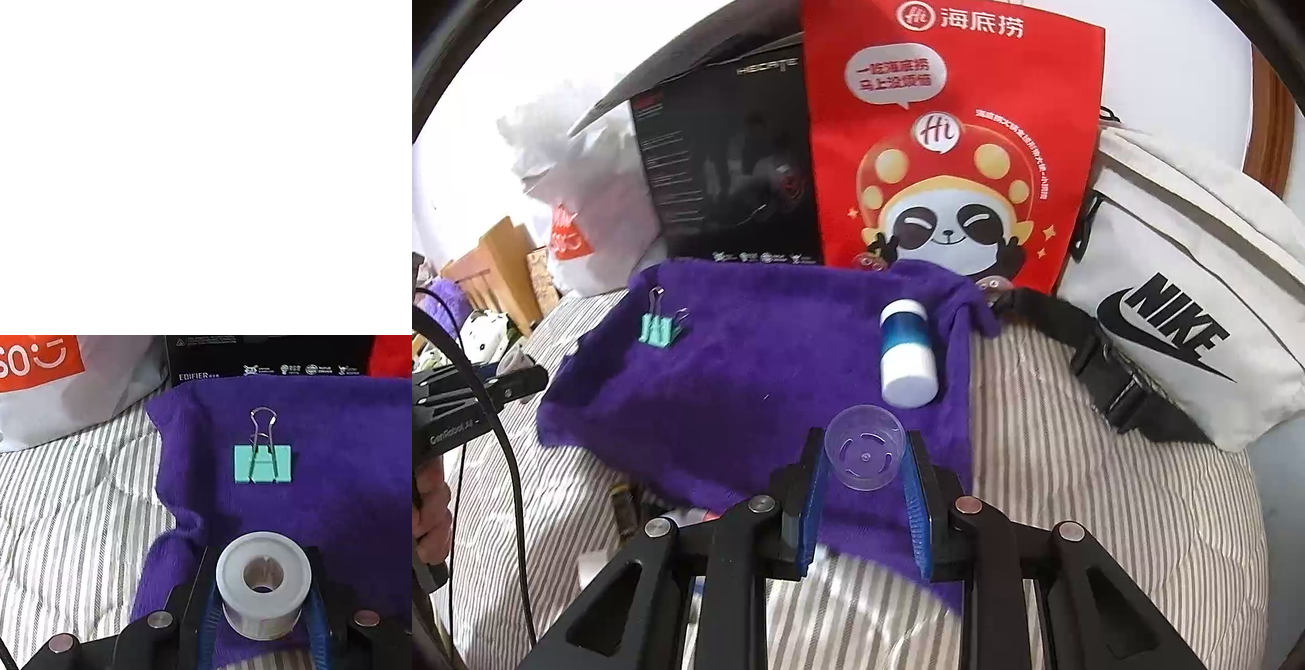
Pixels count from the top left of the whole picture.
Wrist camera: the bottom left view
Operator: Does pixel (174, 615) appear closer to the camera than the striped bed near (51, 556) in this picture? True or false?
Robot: true
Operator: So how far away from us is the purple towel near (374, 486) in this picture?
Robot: Somewhere near 22.9 cm.
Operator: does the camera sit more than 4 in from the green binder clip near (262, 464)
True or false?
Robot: true
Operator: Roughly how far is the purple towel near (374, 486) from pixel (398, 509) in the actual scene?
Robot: I get 2.6 cm.
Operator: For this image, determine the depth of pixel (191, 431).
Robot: About 23.6 cm.
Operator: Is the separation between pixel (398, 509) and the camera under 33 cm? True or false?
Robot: true
